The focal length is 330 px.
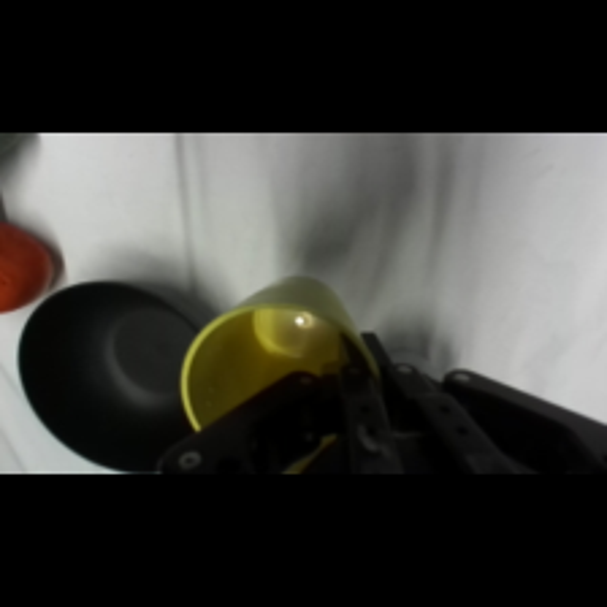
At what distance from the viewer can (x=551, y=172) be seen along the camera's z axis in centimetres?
25.1

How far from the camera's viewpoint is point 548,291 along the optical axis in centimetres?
27.7

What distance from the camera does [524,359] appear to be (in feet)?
0.968

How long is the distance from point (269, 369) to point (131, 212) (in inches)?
7.86

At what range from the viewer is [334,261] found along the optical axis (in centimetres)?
28.3

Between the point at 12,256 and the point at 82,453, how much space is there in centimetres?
17.5

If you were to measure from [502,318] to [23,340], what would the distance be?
1.298ft

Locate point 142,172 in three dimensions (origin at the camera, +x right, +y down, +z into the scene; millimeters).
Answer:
(-135, -113, 273)

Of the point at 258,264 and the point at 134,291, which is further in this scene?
the point at 258,264

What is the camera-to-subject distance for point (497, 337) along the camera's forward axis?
0.291 meters

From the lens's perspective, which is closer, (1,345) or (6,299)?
(6,299)

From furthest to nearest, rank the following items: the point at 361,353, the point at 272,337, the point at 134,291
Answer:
the point at 134,291 > the point at 272,337 > the point at 361,353

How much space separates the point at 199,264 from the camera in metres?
0.292

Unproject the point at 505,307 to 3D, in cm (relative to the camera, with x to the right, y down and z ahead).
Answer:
(17.3, 0.0, 28.3)

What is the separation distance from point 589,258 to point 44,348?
457 millimetres

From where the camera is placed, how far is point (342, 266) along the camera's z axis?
283 mm

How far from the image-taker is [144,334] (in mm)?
312
